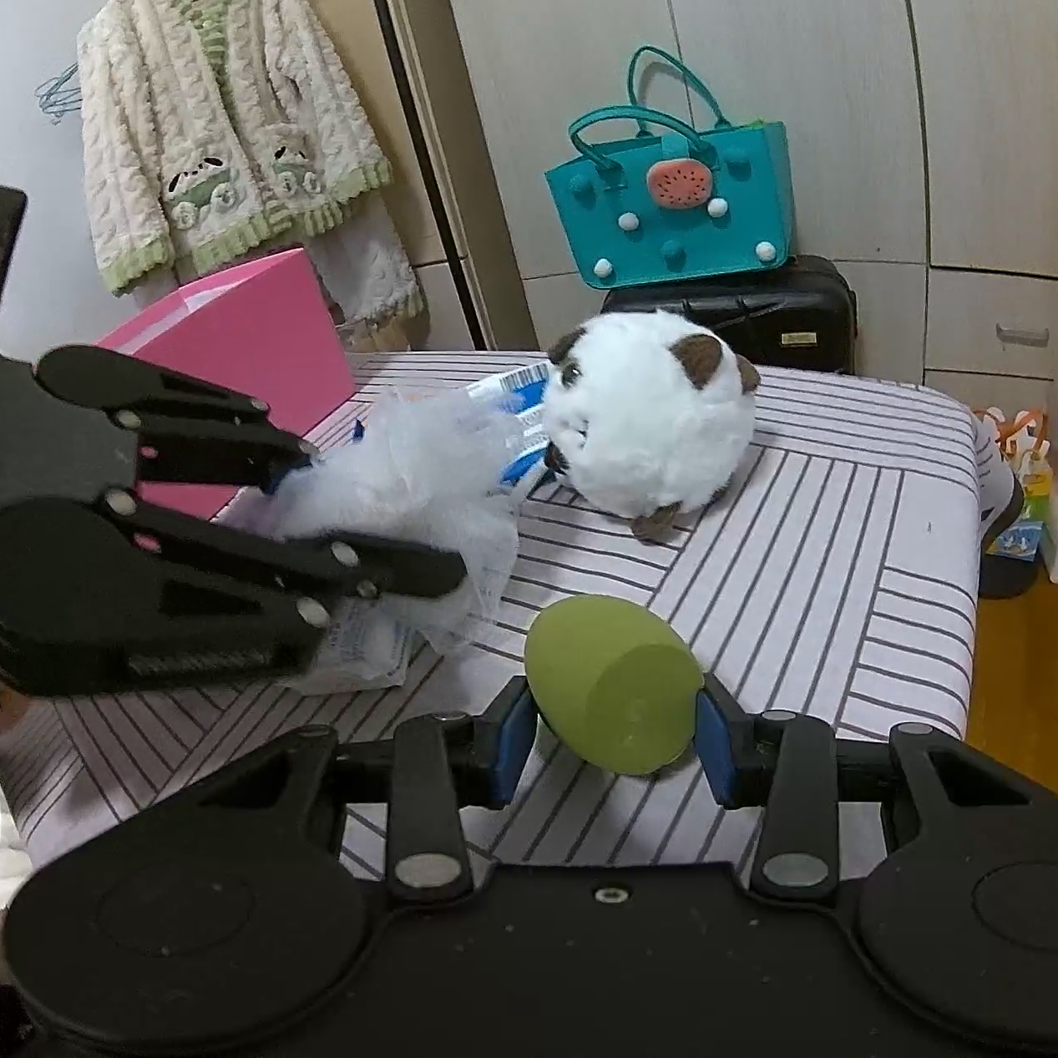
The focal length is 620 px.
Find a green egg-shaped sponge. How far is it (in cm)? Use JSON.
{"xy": [613, 679], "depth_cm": 13.3}
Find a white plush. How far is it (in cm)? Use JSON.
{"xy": [650, 437], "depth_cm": 19.2}
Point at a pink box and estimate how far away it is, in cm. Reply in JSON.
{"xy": [251, 328], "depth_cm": 29.9}
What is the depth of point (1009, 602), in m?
0.93
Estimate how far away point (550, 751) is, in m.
0.16
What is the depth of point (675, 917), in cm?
5.4
